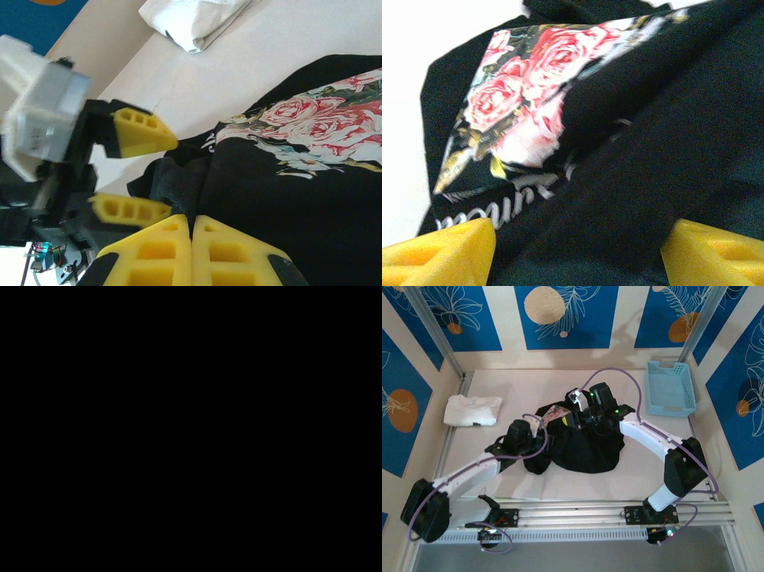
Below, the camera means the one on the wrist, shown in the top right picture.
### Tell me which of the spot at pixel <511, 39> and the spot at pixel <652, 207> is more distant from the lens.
the spot at pixel <511, 39>

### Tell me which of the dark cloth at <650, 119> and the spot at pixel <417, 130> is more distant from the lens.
the spot at pixel <417, 130>

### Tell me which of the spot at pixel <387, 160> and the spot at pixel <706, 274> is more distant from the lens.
the spot at pixel <387, 160>

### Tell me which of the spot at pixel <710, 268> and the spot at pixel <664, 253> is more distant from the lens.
the spot at pixel <664, 253>

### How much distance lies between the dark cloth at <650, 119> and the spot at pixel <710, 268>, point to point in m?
0.051 m

